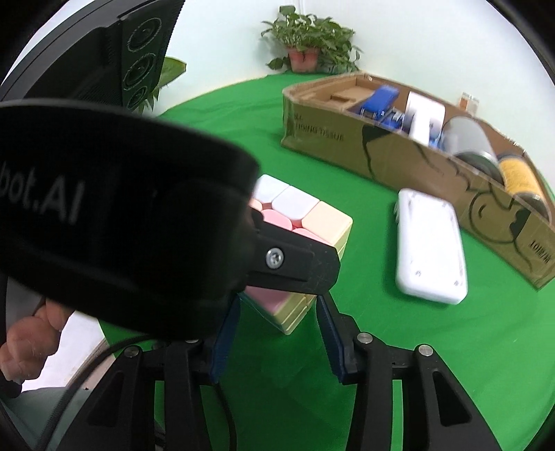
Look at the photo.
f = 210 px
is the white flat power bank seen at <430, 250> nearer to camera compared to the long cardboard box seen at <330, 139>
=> yes
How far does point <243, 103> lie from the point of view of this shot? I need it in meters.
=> 0.536
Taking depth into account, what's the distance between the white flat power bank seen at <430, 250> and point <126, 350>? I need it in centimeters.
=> 21.4
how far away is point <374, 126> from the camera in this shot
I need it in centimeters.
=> 18.8
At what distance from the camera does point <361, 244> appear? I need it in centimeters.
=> 19.4
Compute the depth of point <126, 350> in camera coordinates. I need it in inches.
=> 2.3
